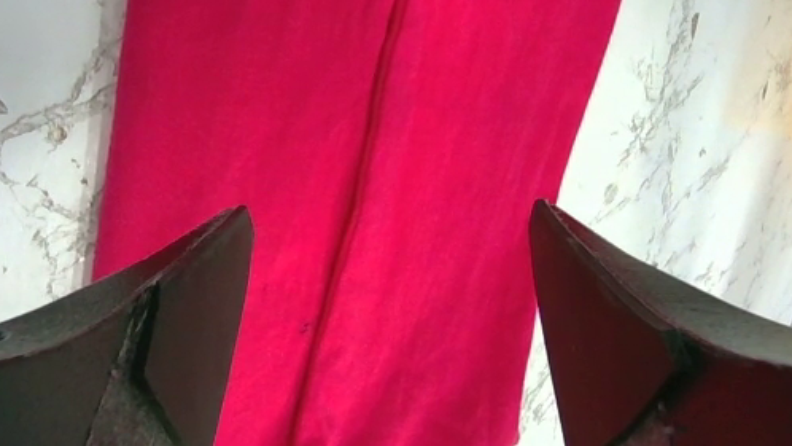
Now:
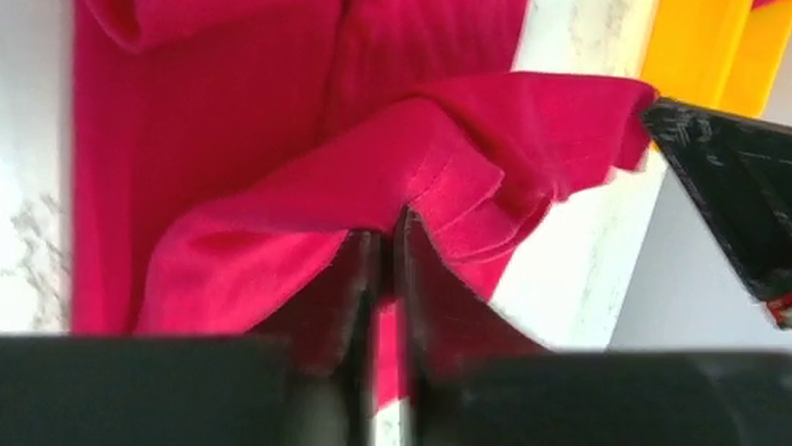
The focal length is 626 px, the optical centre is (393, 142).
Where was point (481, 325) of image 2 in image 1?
on the gripper
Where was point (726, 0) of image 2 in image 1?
out of view
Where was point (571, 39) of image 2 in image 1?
out of view
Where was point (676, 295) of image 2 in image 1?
out of view
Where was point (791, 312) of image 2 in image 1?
moved
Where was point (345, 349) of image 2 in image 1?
on the gripper
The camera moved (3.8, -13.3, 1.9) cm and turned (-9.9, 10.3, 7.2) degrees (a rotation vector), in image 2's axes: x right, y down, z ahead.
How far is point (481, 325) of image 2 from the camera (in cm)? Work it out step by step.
Same point in image 1: it moves with the camera, so can't triangulate
Estimated depth ≈ 7.9 cm
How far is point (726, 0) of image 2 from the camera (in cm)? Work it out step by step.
Same point in image 1: out of view, so can't triangulate
Estimated depth ≈ 43.7 cm
